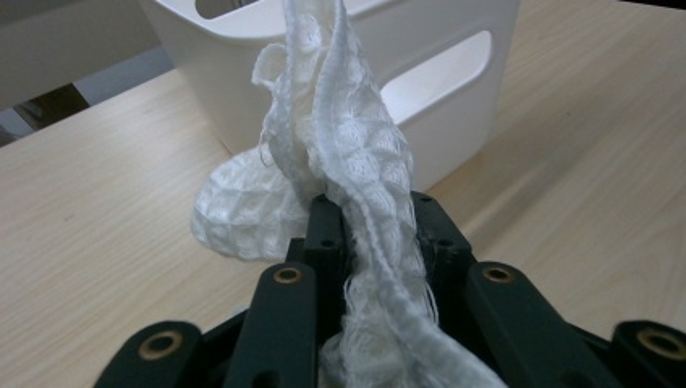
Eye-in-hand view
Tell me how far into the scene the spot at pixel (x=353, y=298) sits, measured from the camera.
Roughly 7.8 cm
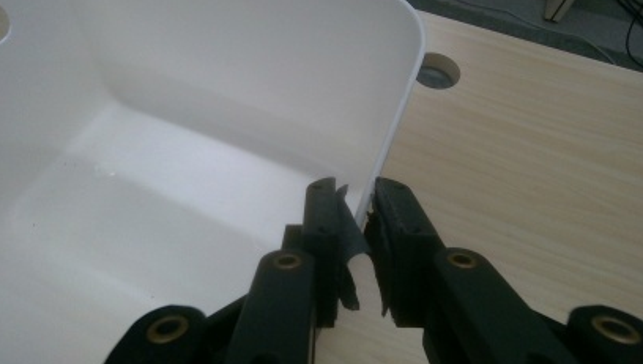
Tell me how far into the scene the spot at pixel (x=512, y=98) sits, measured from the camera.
Roughly 32.3 cm
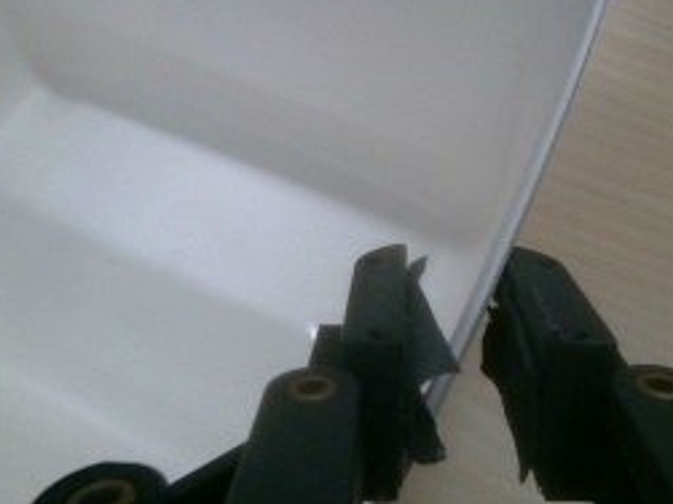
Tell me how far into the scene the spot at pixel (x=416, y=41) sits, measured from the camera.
Roughly 21.2 cm
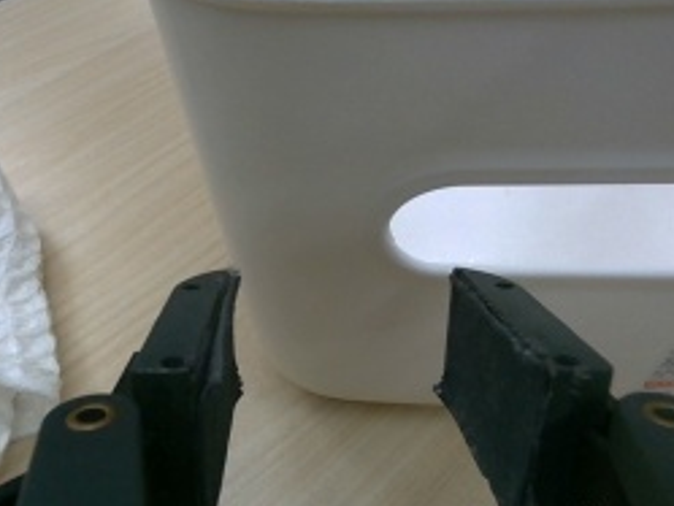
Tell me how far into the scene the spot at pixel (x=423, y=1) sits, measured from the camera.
Roughly 7.6 cm
